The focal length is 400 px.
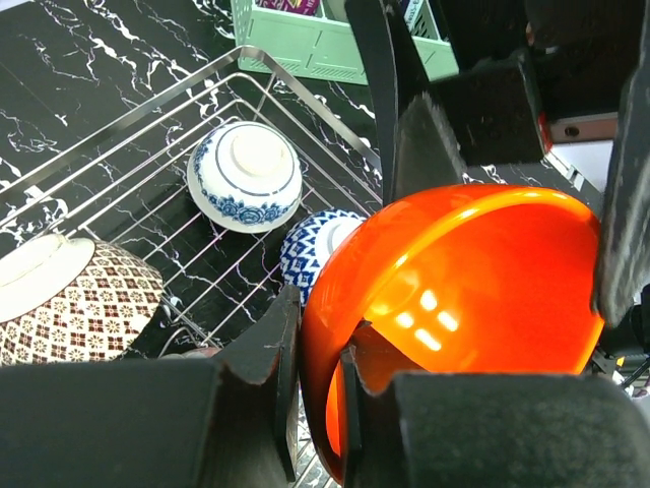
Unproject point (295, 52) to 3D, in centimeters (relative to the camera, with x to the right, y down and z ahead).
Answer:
(-3.8, -23.7, 47.7)

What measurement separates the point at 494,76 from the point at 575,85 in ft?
0.10

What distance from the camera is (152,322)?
361 millimetres

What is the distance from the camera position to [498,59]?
16.7 centimetres

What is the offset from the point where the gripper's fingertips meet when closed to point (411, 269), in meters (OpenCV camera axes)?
(0.037, -0.010, 0.012)

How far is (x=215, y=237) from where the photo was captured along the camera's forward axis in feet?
1.34

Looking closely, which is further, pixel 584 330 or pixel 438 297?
pixel 438 297

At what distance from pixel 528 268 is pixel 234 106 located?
16.15 inches

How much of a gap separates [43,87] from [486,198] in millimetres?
466

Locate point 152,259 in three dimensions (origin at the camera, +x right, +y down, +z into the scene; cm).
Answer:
(-16.7, 1.2, 37.9)

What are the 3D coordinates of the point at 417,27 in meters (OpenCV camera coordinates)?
(0.125, -0.301, 0.538)

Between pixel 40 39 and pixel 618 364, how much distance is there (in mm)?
803

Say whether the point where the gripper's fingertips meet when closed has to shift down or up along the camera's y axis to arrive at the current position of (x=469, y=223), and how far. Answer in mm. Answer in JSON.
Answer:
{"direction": "up", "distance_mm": 28}

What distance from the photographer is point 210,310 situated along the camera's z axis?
0.38 metres

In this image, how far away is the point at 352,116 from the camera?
52.8cm

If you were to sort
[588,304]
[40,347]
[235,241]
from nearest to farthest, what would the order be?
[588,304], [40,347], [235,241]

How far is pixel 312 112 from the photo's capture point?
50.5 centimetres

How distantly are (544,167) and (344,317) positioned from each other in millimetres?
669

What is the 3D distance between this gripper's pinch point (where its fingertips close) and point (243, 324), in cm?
26.0

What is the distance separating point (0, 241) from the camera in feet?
1.11

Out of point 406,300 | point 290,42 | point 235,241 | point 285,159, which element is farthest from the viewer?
point 290,42

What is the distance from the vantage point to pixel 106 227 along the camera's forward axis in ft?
1.23

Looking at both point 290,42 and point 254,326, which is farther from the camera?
point 290,42

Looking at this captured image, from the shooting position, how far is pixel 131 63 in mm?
438

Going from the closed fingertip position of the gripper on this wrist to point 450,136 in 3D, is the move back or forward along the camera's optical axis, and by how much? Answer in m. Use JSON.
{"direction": "forward", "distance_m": 0.038}

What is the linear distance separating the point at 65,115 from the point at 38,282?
0.803 feet

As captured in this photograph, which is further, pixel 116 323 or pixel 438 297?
pixel 116 323
